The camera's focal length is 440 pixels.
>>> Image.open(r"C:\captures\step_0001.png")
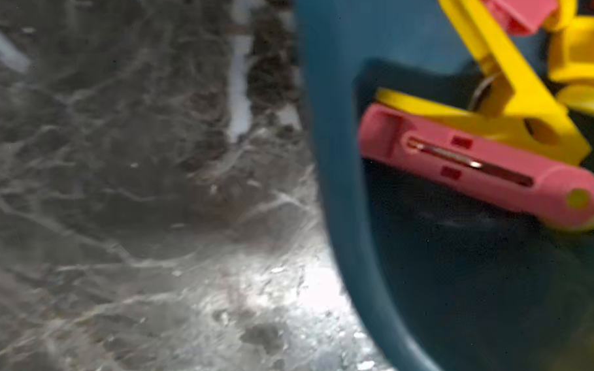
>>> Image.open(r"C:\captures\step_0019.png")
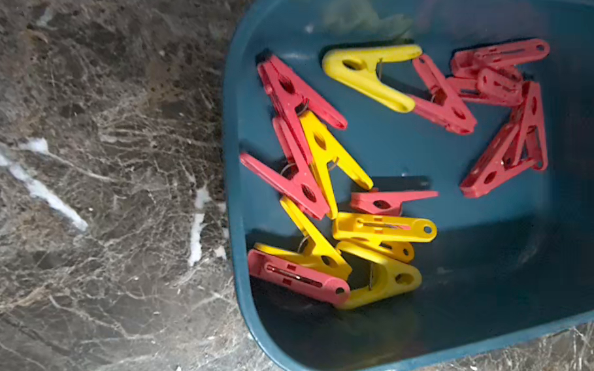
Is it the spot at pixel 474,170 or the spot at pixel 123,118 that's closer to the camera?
The spot at pixel 123,118 sits closer.
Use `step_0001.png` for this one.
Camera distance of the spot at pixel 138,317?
Roughly 0.133 m from the viewpoint.
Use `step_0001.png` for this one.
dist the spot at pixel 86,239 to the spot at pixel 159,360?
Estimated: 0.043 m.
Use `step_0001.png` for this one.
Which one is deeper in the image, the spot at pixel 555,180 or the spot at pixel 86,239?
The spot at pixel 86,239 is further.
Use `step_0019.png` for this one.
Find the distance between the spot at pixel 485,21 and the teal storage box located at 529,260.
Straight line: 0.152 m.
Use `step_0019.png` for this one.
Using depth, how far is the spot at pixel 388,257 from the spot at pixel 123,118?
I'd say 0.159 m.
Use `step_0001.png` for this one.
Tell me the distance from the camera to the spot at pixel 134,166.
The camera is 0.121 m from the spot at pixel 134,166.
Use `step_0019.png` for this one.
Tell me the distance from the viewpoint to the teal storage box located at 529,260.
0.298 m.
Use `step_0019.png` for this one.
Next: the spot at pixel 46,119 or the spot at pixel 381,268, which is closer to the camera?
That would be the spot at pixel 46,119.
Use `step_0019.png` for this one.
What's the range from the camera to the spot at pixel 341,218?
The depth is 0.250 m.
